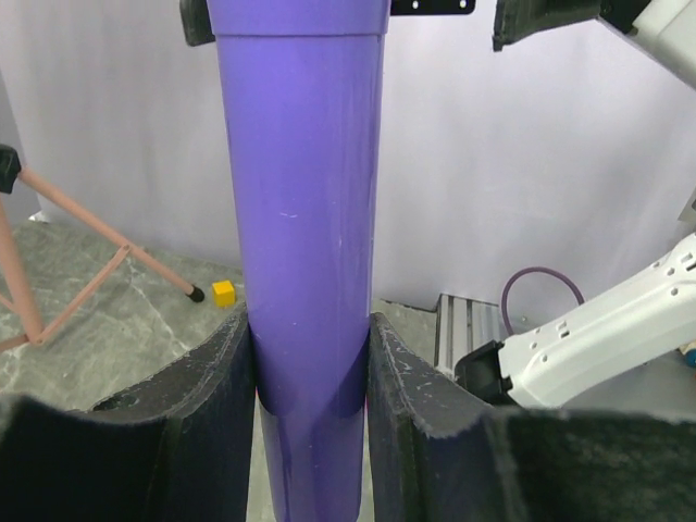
**What is the distance between the camera and pixel <282, 90>? Use a full sentence.**
Looking through the camera, pixel <282, 90> is about 3.5in away.

**In this photo, does pixel <596, 78> lie less than 10in from the point the shot was taken from?**
no

**How far do you reckon pixel <78, 128> is from pixel <374, 144>? Use a full sentence.**
Measured in 3D, the distance from pixel <78, 128> to pixel <374, 144> is 29.9in.

